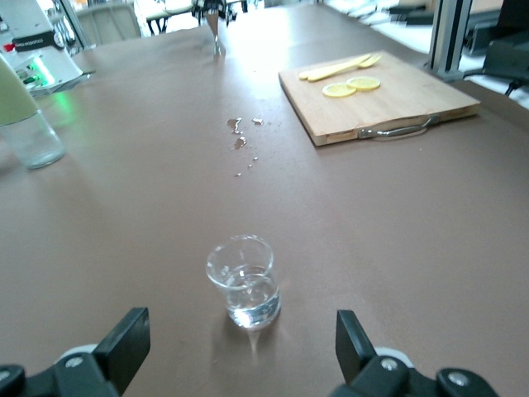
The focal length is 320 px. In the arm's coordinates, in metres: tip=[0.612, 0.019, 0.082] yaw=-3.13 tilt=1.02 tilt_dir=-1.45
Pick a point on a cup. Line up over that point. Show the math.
Cup: pixel (240, 266)
Going straight down, the gripper lands at: (273, 383)
Error right in the image: about -0.027 m
Error up in the image: about 0.101 m
Image right, in the arm's axes = (cos(yaw), sin(yaw)) = (cos(-3.13), sin(-3.13)) = (-1.000, -0.012)
Image up, in the arm's axes = (-sin(yaw), cos(yaw)) = (0.012, -1.000)
Move = error right * image right + error up * image up = -0.027 * (-1.000, -0.012) + 0.101 * (0.012, -1.000) = (0.028, -0.101) m
Goal = tip + move = (0.612, 0.019) + (0.028, -0.101) = (0.640, -0.082) m
Distance to move = sqrt(0.028^2 + (-0.101)^2) = 0.105 m
Lined up before moving (within 0.02 m)? 0.105 >= 0.02, so no
